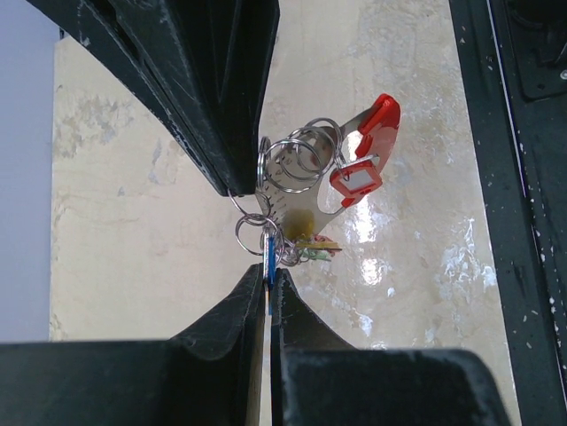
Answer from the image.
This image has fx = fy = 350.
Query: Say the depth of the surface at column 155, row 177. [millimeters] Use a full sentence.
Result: Looking through the camera, the surface at column 155, row 177 is about 549 mm away.
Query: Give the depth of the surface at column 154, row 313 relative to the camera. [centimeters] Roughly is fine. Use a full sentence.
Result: The depth of the surface at column 154, row 313 is 52 cm.
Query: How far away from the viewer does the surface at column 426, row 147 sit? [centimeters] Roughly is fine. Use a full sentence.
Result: The camera is separated from the surface at column 426, row 147 by 39 cm.
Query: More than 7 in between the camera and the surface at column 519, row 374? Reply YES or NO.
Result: YES
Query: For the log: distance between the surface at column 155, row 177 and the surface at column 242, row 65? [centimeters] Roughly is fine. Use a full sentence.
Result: The actual distance between the surface at column 155, row 177 and the surface at column 242, row 65 is close to 46 cm.
